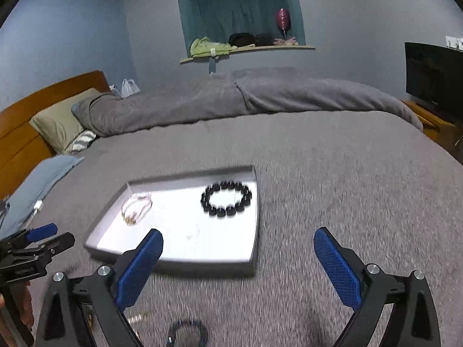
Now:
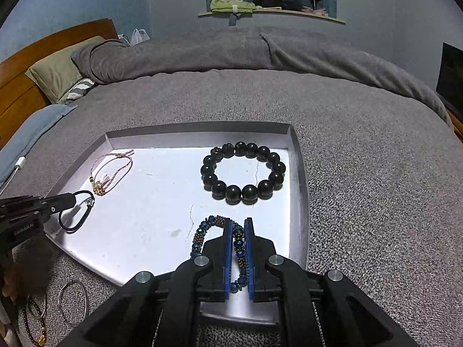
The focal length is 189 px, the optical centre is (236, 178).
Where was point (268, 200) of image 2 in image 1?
[242, 213]
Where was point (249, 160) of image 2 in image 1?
[230, 191]
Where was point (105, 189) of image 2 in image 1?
[135, 221]
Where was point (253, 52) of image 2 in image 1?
[231, 101]
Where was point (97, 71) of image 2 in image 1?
[98, 124]
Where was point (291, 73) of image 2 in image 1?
[263, 115]
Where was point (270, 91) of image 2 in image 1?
[245, 136]
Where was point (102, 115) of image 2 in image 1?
[114, 167]
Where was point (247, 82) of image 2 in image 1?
[228, 131]
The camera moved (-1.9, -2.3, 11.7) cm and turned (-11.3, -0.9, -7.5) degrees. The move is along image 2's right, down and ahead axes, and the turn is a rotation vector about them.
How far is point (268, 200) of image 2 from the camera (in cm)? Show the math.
Match in image 1: (242, 213)
Lens distortion: small
Corrected for the turn = (242, 213) rotated by (11.3, 0.9, 7.5) degrees = (243, 176)
Shift in x = 243 − 268 = -25 px
Pixels from centre = 243 − 236 = 7 px
Depth = (focal length × move right − pixels from centre × move ahead) ÷ shift = (189 × (-1.9) − 7 × 11.7) ÷ (-25) = (-359.1 − 81.9) ÷ (-25) = -441 ÷ (-25) = 17.6 cm
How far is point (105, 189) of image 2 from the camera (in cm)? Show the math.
Match in image 1: (135, 221)
Lens distortion: too large to triangulate
Depth by eye ≈ 20.1 cm
